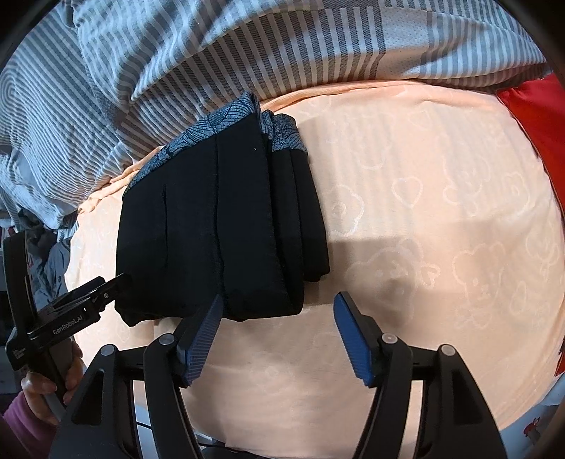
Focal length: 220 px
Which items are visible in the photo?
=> A black garment with a patterned blue band, a peach sheet, striped blue and white fabric, a red item, dark clothing, a hand and black gripper parts are visible.
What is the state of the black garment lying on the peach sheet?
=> Folded
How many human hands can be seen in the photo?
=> One hand
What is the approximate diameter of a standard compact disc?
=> A standard compact disc is approximately 12 centimetres in diameter.
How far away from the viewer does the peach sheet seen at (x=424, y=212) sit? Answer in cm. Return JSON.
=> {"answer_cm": 15.8}
